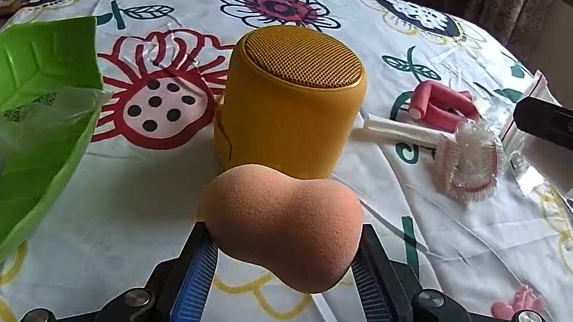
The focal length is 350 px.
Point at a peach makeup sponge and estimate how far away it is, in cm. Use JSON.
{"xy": [285, 225], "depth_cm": 9.6}
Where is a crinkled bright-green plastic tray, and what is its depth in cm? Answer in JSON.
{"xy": [8, 68], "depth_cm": 21.8}
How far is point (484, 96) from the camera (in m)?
0.352
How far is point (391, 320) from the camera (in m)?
0.070
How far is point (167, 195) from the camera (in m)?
0.188
